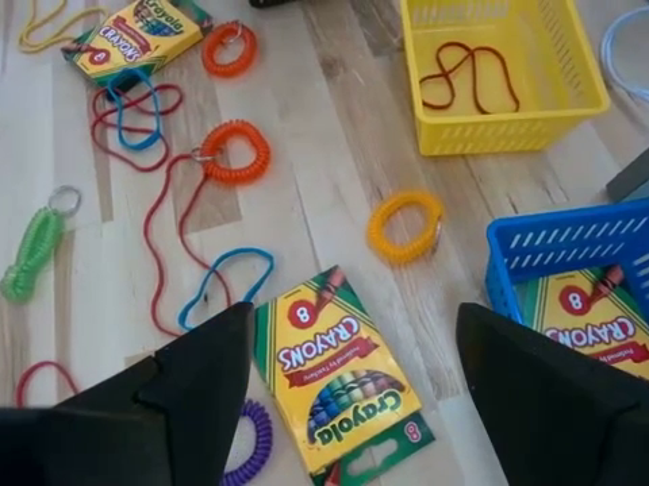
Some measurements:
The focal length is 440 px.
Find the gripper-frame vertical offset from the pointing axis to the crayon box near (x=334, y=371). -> Down: 4.0 in.
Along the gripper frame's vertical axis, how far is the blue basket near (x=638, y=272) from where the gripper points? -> Down: 1.9 in.
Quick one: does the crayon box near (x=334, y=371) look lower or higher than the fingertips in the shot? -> Lower.
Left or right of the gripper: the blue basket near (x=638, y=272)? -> Right.
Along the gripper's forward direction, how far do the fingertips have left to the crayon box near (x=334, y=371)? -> ~4.5 in.
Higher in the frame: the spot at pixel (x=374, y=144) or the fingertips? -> The spot at pixel (x=374, y=144).
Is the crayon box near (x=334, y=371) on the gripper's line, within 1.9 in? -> Nope.
